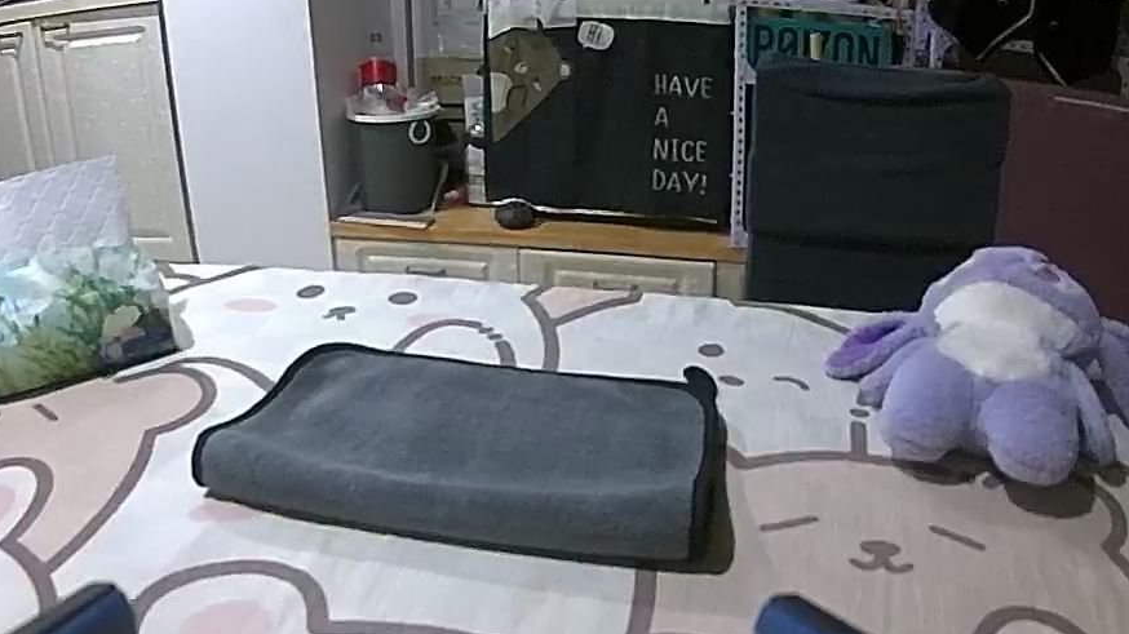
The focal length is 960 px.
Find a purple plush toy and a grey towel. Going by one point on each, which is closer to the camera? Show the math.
Purple plush toy: at (1004, 366), depth ≈ 53.1 cm
Grey towel: at (386, 440), depth ≈ 60.3 cm
Depths: 53.1 < 60.3
Closer: purple plush toy
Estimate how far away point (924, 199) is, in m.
1.267
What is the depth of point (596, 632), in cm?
46.2
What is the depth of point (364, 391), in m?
0.664
